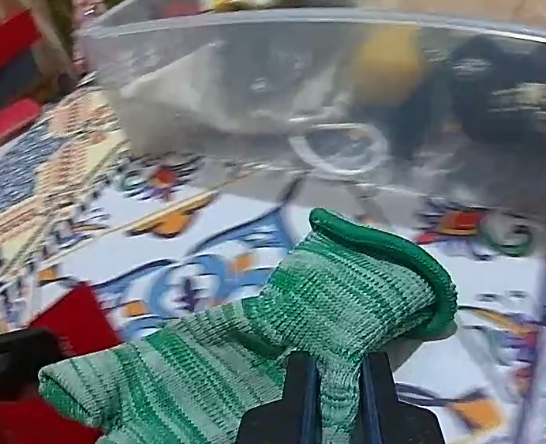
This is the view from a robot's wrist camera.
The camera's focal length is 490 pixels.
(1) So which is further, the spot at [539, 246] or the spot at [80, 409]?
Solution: the spot at [539, 246]
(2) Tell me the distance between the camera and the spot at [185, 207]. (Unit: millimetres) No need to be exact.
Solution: 211 mm
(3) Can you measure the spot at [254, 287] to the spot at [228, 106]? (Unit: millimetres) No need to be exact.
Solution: 79 mm
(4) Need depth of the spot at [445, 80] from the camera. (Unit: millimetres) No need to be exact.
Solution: 137 mm
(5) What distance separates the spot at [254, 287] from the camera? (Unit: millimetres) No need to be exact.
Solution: 166 mm
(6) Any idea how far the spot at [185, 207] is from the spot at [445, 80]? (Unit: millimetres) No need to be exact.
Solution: 122 mm
